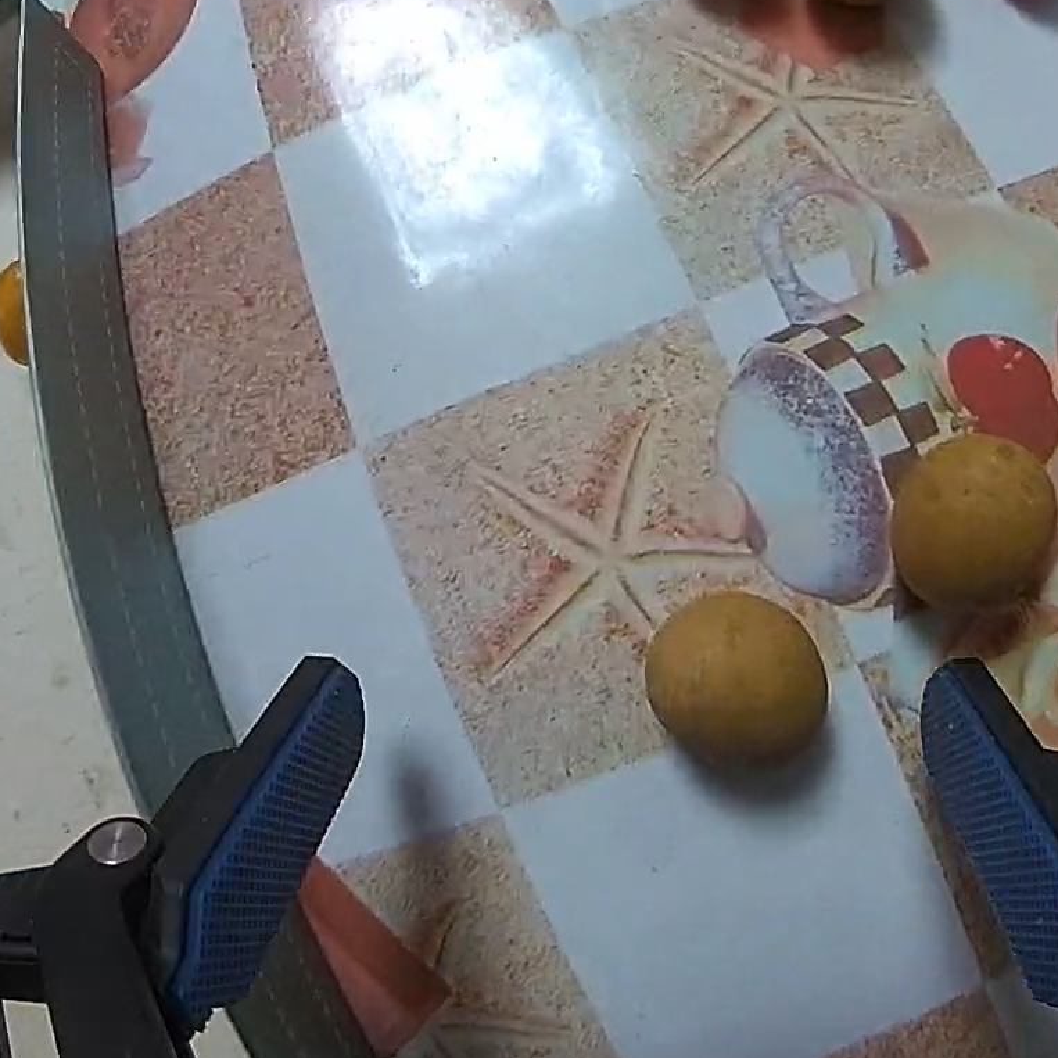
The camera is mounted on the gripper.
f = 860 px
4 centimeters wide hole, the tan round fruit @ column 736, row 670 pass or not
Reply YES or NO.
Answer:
YES.
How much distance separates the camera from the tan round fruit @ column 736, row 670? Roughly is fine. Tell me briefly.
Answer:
11 centimeters.
